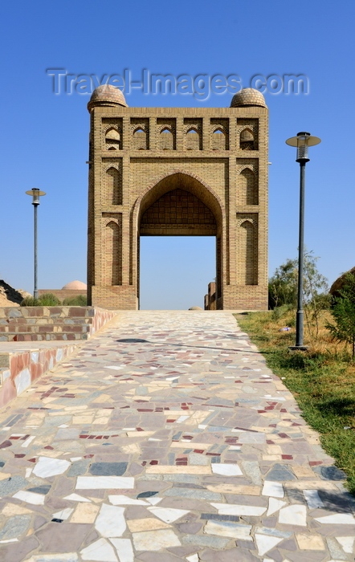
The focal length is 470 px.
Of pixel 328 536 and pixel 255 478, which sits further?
pixel 255 478

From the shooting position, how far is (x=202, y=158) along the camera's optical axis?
21391 millimetres

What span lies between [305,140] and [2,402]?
7452 millimetres

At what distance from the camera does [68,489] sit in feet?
12.1

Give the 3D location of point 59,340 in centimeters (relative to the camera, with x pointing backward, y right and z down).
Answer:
(-1096, -273, 137)

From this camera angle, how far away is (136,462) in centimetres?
418

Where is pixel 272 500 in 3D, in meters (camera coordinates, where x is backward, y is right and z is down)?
(-3.52, 0.71, 1.63)

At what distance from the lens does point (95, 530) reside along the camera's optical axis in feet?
10.1

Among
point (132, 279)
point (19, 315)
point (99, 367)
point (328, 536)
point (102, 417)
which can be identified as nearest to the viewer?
point (328, 536)

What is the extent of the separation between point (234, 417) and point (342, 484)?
68.8 inches

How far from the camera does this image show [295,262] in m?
18.8

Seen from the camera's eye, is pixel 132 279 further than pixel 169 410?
Yes

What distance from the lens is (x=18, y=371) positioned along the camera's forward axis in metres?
6.09

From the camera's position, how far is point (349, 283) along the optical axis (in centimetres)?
1412

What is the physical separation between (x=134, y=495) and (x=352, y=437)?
2.35 metres

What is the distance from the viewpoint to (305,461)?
4.24m

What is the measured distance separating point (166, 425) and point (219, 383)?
75.0 inches

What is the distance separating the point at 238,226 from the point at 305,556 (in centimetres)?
1923

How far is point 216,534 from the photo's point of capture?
10.1ft

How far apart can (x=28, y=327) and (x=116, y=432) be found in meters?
6.75

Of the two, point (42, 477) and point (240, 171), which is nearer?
point (42, 477)

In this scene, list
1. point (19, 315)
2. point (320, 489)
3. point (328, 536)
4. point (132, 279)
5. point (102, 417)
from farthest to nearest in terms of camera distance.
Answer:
1. point (132, 279)
2. point (19, 315)
3. point (102, 417)
4. point (320, 489)
5. point (328, 536)

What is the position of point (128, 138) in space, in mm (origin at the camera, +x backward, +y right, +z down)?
(-21266, -2220, -6407)
